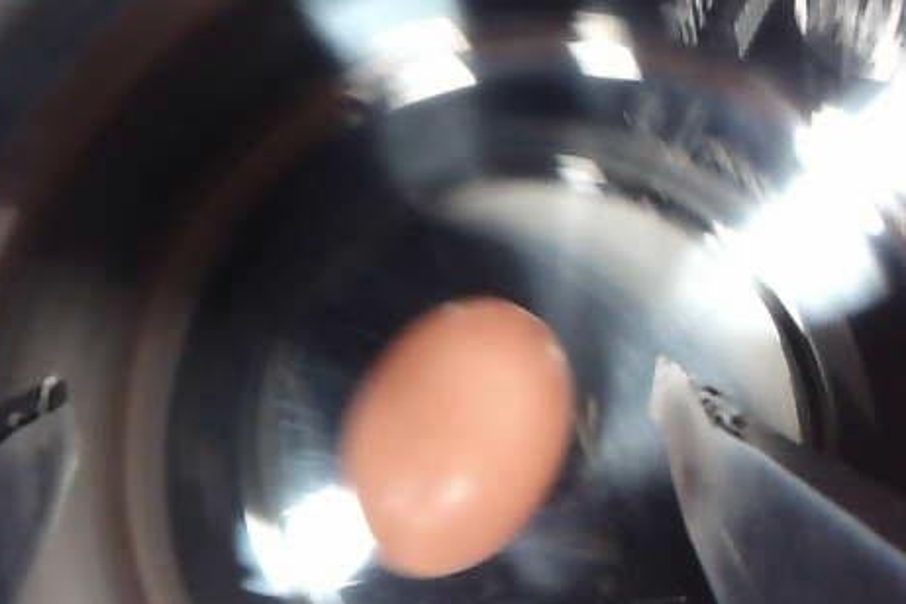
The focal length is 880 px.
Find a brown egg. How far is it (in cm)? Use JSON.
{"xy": [459, 422], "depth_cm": 17.1}
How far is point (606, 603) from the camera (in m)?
0.206
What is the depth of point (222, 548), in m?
0.213
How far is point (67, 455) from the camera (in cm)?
12.9
